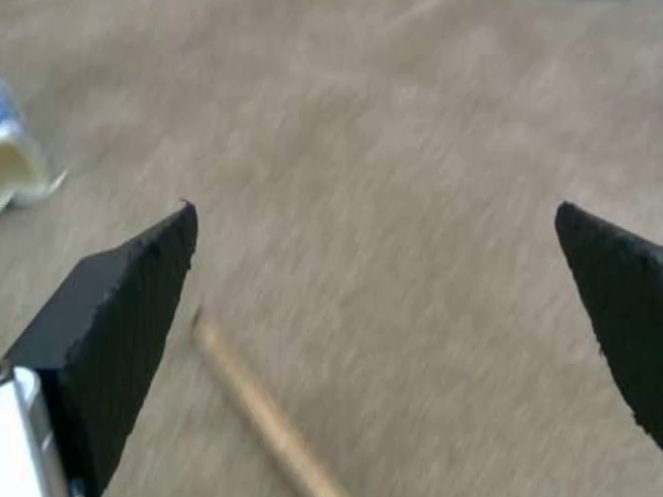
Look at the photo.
**Question:** Estimate the distance that separates the spot at (653, 100) and the spot at (215, 461). Measure in metres. No need to be exact.
**Answer:** It comes to 0.64 m.

**Question:** Tell me the distance from the viewpoint to the spot at (459, 52). Measure in metres. No need to be exact.
**Answer:** I'd estimate 0.67 m.

**Question:** What's the camera's distance to the spot at (279, 338)? Measure in metres. No need to be exact.
**Answer:** About 0.40 m from the camera.

